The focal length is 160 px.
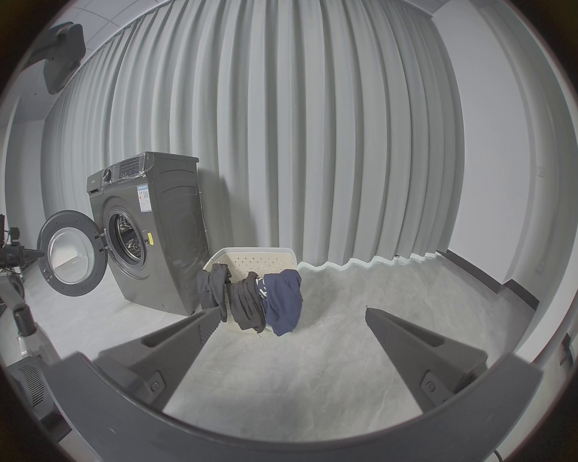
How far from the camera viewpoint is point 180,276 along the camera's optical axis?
677 millimetres

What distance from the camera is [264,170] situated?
963mm

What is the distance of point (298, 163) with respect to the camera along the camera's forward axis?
96.8 cm

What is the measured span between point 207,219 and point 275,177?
1.849 ft

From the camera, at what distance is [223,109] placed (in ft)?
2.723

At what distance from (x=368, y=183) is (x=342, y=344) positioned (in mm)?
1027

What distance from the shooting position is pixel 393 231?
3.768ft

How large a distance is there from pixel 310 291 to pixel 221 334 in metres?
0.582

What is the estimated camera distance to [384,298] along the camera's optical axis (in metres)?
0.854

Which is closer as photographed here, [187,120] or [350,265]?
[187,120]

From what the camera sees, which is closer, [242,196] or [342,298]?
[342,298]

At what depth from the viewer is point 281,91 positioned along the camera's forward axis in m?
0.805

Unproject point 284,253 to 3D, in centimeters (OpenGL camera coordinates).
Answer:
(-2.1, -11.3, -77.6)

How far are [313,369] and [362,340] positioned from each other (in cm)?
27.6

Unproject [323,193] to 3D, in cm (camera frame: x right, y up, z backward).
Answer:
(23.6, 25.0, -102.7)

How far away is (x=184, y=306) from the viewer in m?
0.682

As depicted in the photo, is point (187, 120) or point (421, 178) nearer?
point (187, 120)
